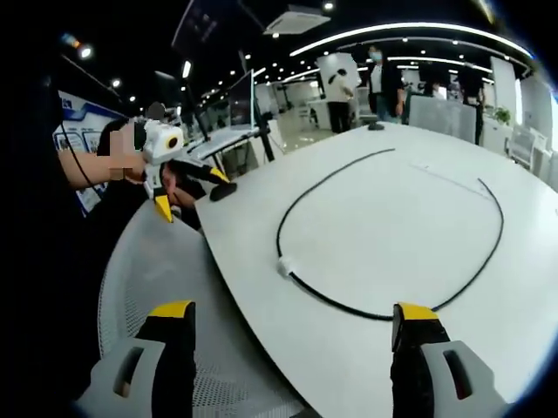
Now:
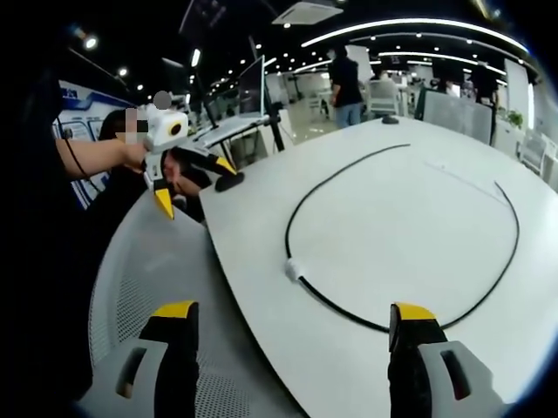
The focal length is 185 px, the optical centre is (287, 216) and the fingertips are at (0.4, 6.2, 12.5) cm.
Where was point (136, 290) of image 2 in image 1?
[141, 293]
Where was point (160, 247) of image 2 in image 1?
[162, 253]
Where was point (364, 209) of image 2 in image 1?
[352, 210]
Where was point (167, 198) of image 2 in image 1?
[167, 205]
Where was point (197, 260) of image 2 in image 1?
[196, 265]
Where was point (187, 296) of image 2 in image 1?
[186, 298]
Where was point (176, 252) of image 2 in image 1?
[176, 258]
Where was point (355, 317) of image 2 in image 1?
[342, 306]
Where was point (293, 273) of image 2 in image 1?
[284, 270]
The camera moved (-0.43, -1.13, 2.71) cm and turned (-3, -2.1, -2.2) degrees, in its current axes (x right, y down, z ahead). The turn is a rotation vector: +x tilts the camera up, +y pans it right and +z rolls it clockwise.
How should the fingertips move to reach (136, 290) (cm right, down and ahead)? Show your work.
In image 1: (141, 293)
Lens distortion: too large to triangulate
Depth by eye ≈ 16.4 cm
Right of the camera ≈ -19.5 cm
Down from the camera ≈ 9.5 cm
From the fingertips = (right, down, depth) − fingertips = (-19.5, 9.5, 16.4) − (0.4, 6.2, 12.5) = (-19.9, 3.3, 3.9) cm
Is that point where the fingertips would close? no
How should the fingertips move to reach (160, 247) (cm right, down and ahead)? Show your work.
In image 1: (162, 253)
Lens distortion: too large to triangulate
Depth by eye ≈ 25.6 cm
Right of the camera ≈ -21.4 cm
Down from the camera ≈ 5.3 cm
From the fingertips = (right, down, depth) − fingertips = (-21.4, 5.3, 25.6) − (0.4, 6.2, 12.5) = (-21.8, -0.9, 13.1) cm
Is that point where the fingertips would close? no
